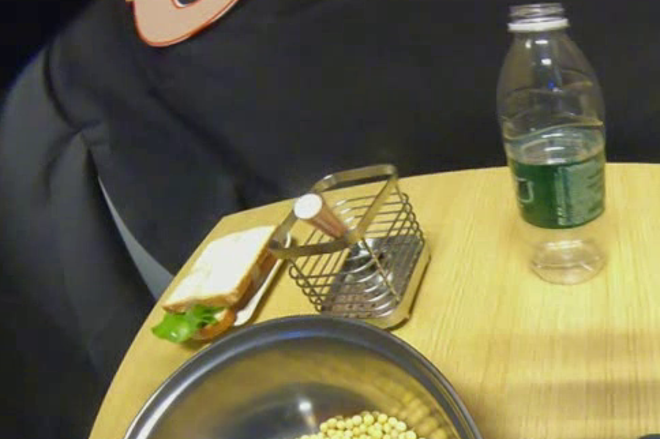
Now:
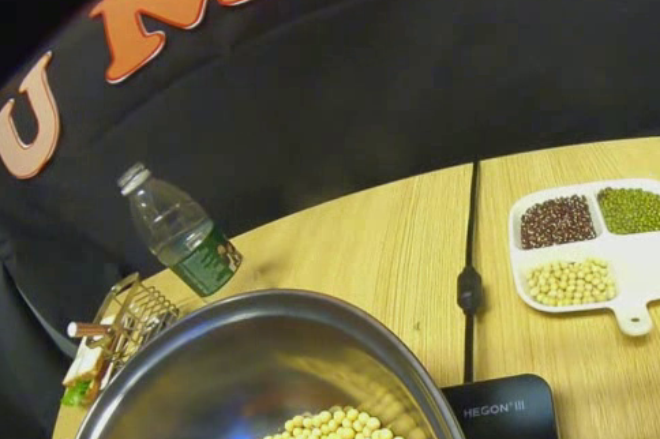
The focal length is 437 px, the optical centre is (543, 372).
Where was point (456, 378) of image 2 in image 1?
out of view
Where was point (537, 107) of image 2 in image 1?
out of view
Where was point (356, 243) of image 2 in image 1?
out of view
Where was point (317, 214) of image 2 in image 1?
[617, 177]
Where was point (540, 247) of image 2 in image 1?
out of view
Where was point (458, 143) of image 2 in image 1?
out of view
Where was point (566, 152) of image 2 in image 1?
out of view
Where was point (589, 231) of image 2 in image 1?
out of view
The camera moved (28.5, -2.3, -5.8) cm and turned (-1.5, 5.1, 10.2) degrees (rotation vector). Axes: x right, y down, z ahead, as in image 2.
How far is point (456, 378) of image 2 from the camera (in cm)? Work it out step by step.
Same point in image 1: out of view, so can't triangulate
Estimated depth ≈ 30.3 cm
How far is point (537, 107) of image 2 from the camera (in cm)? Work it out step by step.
Same point in image 1: out of view, so can't triangulate
Estimated depth ≈ 43.7 cm
